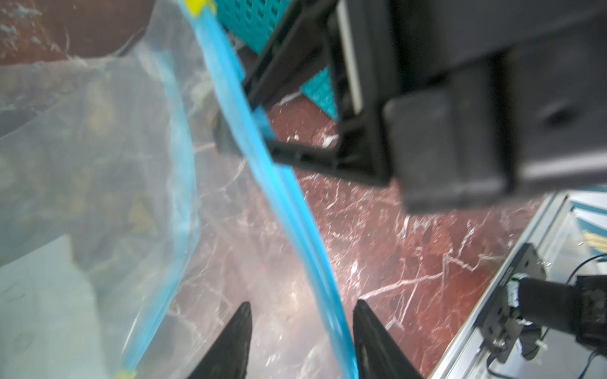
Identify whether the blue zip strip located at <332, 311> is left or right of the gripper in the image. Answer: right
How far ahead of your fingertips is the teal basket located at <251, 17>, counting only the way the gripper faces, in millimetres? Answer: 148
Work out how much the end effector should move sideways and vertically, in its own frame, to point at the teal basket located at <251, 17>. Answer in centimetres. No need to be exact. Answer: left by 4 / up by 13
